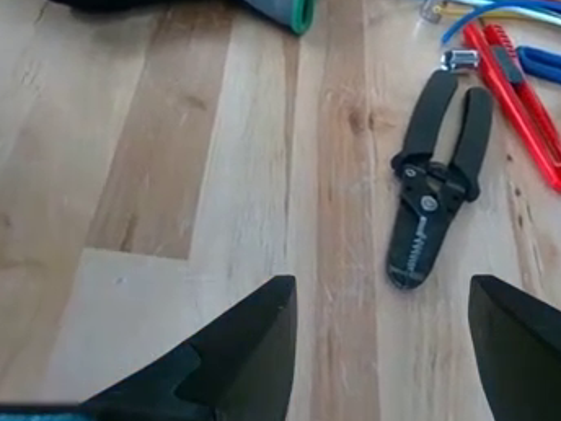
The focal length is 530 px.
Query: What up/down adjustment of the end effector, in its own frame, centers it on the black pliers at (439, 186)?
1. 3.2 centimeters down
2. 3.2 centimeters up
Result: 1. 3.2 centimeters down
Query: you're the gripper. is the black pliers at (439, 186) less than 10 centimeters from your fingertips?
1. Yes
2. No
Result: 2. No
